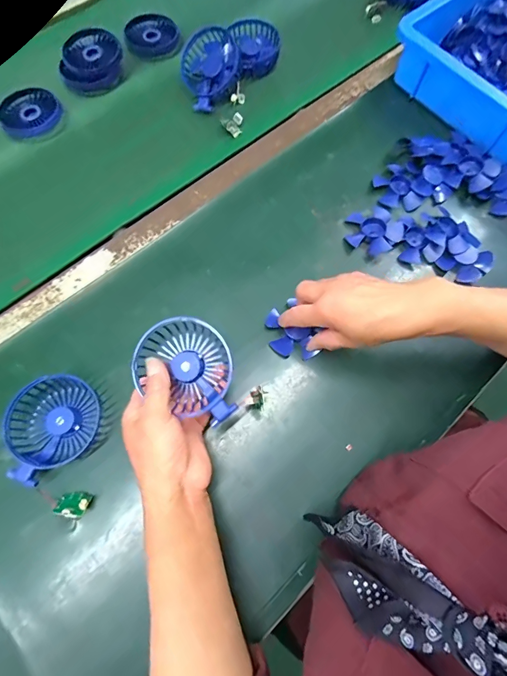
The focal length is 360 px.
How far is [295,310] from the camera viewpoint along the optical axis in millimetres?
368

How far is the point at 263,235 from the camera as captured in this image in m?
0.45

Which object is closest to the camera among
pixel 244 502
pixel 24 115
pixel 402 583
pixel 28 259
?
pixel 402 583

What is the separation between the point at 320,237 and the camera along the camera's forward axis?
45.8cm

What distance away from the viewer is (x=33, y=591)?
13.05 inches

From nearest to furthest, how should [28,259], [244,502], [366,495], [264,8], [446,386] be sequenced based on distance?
[366,495], [244,502], [446,386], [28,259], [264,8]

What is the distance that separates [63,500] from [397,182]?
0.55 meters

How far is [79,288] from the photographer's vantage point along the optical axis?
1.421 ft

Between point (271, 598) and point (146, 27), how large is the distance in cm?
79.5

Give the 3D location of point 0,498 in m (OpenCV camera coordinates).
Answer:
(-0.246, 0.156, 0.357)

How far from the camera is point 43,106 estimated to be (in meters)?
0.52

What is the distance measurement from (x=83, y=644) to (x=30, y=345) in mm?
291

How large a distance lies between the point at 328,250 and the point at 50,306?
34.2 cm

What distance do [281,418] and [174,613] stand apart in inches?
7.55

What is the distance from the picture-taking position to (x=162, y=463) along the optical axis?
28.8 centimetres

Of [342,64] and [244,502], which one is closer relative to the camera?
[244,502]

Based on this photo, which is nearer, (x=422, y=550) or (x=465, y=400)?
(x=422, y=550)

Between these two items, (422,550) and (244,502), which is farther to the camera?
(244,502)

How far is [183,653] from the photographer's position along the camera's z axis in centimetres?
26.2

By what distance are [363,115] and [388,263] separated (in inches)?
9.93

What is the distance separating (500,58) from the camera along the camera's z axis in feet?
1.66

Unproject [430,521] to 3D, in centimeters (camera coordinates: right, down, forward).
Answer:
(12.3, 12.7, 24.9)

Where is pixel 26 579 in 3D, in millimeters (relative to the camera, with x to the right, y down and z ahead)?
(-206, 220, 334)
